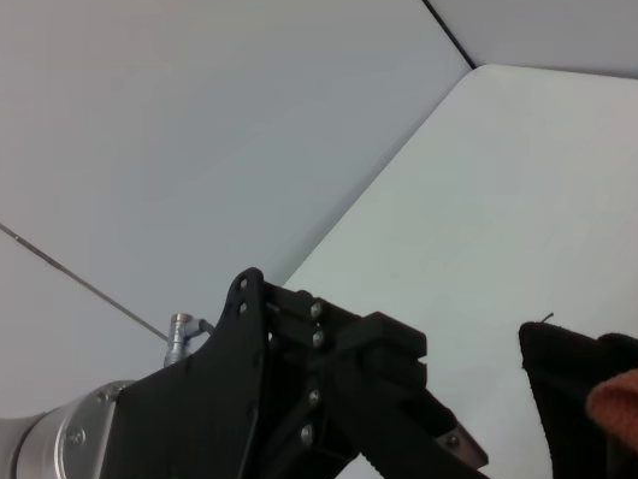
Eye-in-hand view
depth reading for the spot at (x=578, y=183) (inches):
20.5
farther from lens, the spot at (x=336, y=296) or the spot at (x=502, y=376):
spot at (x=336, y=296)
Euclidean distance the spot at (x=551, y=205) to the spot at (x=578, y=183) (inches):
0.9
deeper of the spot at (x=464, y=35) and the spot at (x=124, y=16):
spot at (x=464, y=35)
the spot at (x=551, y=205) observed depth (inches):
20.7
